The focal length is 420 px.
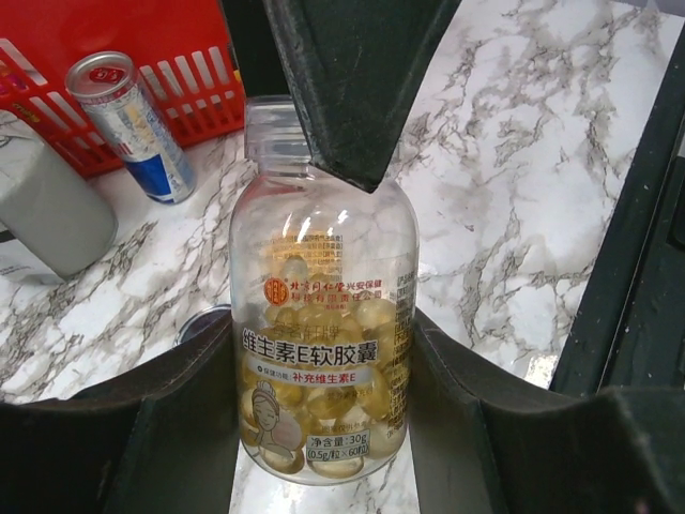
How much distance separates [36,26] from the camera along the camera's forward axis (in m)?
0.298

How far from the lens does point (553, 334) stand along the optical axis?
0.334 metres

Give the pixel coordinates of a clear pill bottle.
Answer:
[322,354]

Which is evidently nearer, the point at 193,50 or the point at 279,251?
the point at 279,251

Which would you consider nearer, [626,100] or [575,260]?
[575,260]

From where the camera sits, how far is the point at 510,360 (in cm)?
32.6

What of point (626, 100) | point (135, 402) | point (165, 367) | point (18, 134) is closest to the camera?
point (135, 402)

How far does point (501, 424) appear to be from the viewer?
0.174 ft

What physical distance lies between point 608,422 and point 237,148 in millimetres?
458

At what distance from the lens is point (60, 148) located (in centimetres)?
39.4

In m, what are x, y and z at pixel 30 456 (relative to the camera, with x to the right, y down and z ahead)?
(-0.036, 0.022, 0.048)

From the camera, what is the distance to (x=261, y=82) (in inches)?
4.56

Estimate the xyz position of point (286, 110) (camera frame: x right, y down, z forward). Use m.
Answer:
(-0.013, -0.033, 0.092)

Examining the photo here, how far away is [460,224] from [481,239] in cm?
2.3

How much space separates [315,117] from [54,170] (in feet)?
1.087

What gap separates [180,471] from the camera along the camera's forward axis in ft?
0.268

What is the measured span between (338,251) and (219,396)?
0.162ft

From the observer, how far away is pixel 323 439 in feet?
0.333

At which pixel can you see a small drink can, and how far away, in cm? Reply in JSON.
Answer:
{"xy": [130, 122], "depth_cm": 33.0}
